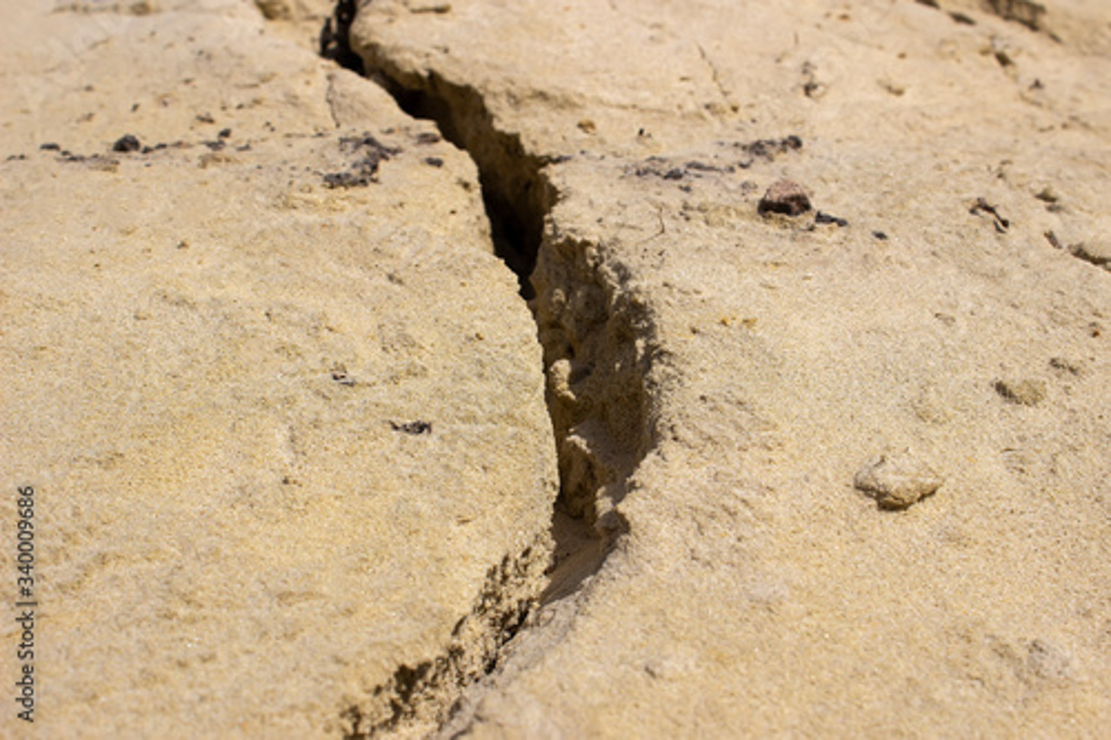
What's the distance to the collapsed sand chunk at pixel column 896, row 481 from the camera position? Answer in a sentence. Relative to the camera, the collapsed sand chunk at pixel column 896, row 481 sits at a depth of 18.2 inches.
